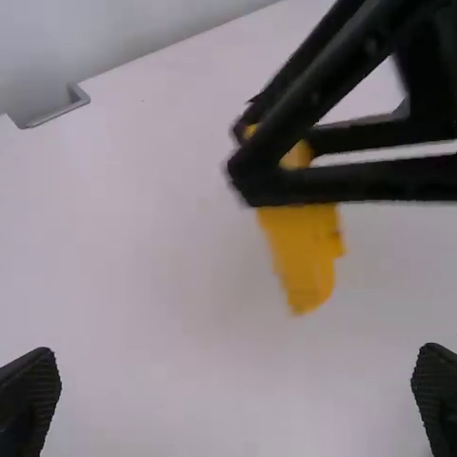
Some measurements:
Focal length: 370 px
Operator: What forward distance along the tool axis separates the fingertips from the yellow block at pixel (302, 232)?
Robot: 4.3 cm.
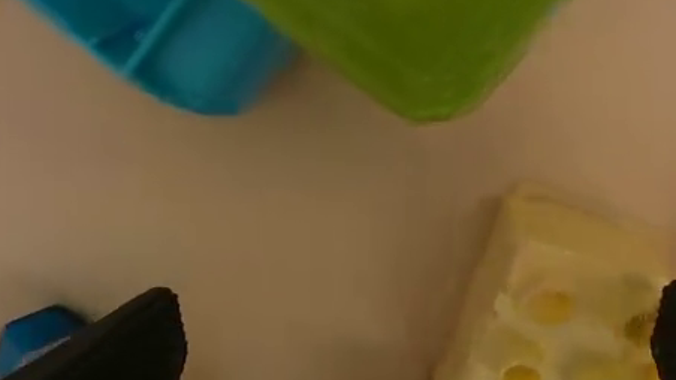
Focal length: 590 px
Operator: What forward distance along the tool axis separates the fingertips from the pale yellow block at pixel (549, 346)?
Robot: 0.9 cm.
